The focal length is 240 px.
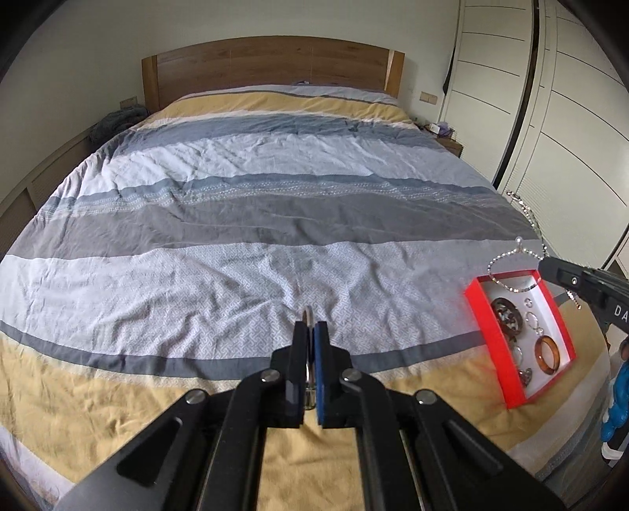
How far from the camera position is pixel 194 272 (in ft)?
1.01

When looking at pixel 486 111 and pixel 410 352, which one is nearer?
pixel 410 352

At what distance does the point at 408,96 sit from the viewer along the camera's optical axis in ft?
4.85

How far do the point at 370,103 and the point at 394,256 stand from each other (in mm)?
1237

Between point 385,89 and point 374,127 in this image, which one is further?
point 385,89

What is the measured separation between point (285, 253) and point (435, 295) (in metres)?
0.23

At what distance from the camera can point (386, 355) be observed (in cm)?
26.0

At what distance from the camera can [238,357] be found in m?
0.24

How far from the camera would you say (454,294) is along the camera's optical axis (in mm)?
320

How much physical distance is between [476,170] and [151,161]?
1902 mm

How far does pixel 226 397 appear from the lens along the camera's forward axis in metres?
0.07

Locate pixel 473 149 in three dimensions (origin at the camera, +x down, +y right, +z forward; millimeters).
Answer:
(-852, 1195, 1335)

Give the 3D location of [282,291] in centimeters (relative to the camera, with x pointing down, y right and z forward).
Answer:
(3.4, -3.7, 30.8)

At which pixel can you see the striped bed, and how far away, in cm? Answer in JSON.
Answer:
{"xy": [275, 236], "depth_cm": 37.1}

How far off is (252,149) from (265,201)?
310 mm

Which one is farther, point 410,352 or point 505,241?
point 505,241

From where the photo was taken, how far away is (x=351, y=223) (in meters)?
0.42

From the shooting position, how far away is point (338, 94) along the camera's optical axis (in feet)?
3.80
